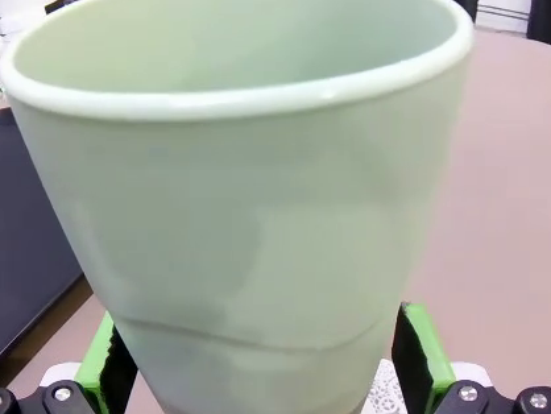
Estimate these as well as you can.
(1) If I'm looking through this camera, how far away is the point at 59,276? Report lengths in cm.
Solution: 24.8 centimetres
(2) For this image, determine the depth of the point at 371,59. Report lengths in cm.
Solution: 10.1 centimetres
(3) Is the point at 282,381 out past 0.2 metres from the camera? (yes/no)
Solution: no
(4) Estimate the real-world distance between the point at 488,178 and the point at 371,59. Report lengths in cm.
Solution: 24.3 centimetres
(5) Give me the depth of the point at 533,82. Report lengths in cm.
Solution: 44.0 centimetres
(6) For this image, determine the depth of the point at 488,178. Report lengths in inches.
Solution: 12.1 inches
